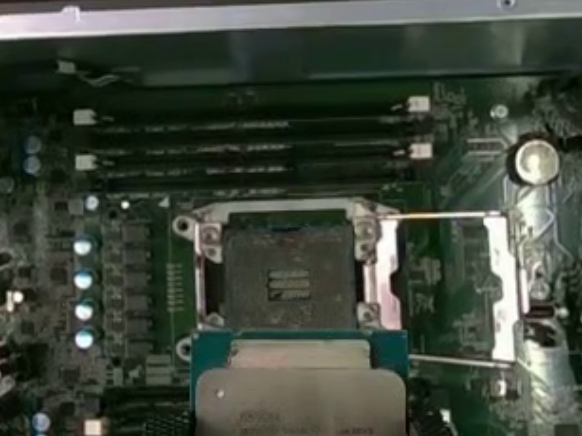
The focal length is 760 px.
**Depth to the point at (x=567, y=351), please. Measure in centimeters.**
It's roughly 34.9 centimeters from the lens.

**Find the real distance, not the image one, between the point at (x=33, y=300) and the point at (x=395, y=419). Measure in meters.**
0.227 meters

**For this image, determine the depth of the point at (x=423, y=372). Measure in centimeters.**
Estimated at 34.7 centimeters.

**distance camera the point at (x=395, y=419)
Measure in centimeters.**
The point at (x=395, y=419) sits about 15.9 centimeters away.

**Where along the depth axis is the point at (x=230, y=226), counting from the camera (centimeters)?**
34.1 centimeters from the camera.

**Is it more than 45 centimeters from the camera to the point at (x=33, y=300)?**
Nope.

